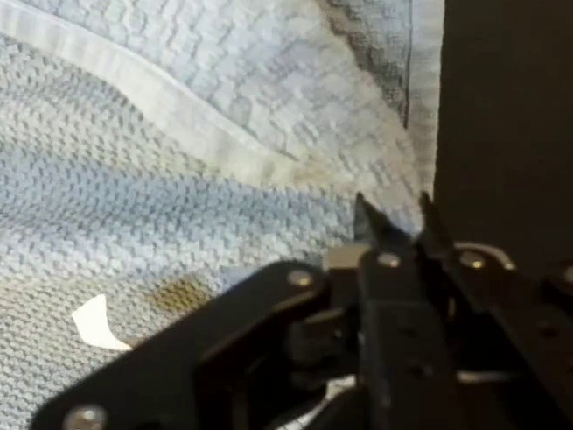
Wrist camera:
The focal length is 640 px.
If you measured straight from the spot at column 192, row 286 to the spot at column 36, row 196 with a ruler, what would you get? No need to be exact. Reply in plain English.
Roughly 0.07 m.
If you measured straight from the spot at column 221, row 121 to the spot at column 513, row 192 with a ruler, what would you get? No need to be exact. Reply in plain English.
Roughly 0.13 m.
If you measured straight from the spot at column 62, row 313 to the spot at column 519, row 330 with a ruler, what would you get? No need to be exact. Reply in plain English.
Roughly 0.22 m.
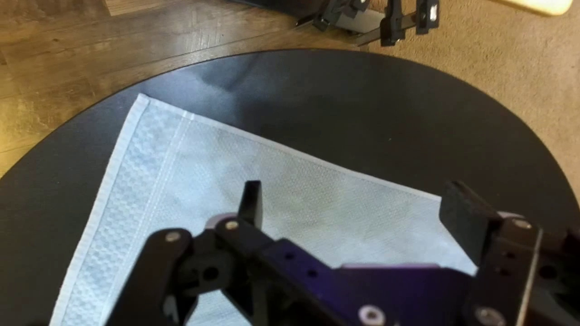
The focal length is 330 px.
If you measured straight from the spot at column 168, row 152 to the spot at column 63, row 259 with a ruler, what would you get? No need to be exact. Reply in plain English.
Roughly 0.18 m.
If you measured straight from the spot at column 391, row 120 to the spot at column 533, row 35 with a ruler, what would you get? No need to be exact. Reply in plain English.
Roughly 1.15 m.
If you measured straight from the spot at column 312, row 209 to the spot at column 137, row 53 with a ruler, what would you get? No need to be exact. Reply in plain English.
Roughly 0.82 m.
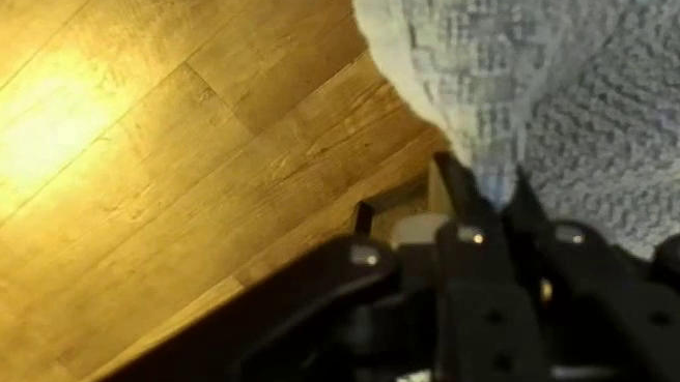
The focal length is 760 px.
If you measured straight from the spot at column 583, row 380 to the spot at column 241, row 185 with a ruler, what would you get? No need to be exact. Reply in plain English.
Roughly 0.92 m.
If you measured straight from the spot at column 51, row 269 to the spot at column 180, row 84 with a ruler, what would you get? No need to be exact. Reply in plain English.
Roughly 0.36 m.
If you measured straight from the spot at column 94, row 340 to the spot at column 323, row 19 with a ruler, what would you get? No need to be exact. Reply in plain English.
Roughly 0.60 m.
